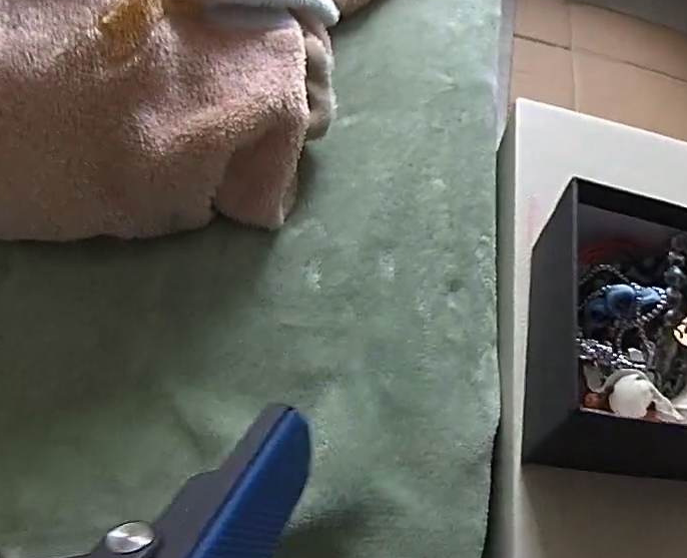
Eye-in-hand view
<question>Compute the depth of the green bed at (124, 345) in camera coordinates. In millimetres, please. A rough figure will do. Just the number.</question>
<answer>268</answer>
<question>Does the spot at pixel (299, 262) or the spot at pixel (453, 531) sit farther from the camera?</question>
<answer>spot at pixel (299, 262)</answer>
<question>Does the spot at pixel (634, 466) appear deeper in the image than the spot at pixel (336, 297)? Answer yes or no.</question>
<answer>no</answer>
